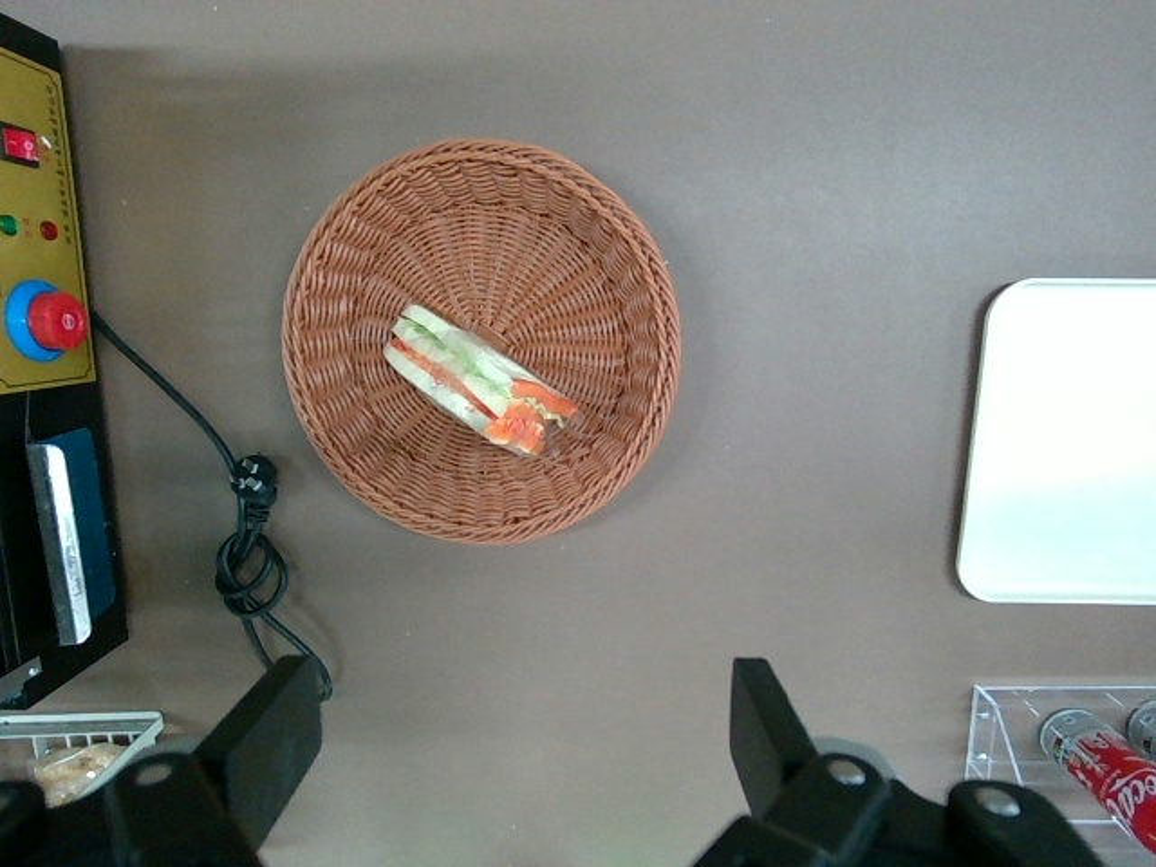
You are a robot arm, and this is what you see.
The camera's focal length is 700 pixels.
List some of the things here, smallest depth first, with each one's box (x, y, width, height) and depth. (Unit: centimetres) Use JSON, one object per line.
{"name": "wrapped sandwich", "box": [385, 305, 193, 152], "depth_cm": 46.3}
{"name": "yellow black control box", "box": [0, 49, 96, 347], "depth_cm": 49.9}
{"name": "brown wicker basket", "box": [284, 141, 395, 403], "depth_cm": 53.3}
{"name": "white rectangular tray", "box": [957, 280, 199, 323], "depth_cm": 57.1}
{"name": "red soda can", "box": [1040, 708, 116, 145], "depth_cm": 57.2}
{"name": "wrapped bread", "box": [33, 742, 93, 65], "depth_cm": 61.1}
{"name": "clear plastic bin", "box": [965, 685, 191, 182], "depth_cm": 61.6}
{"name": "white plastic basket", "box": [0, 712, 164, 83], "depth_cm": 63.8}

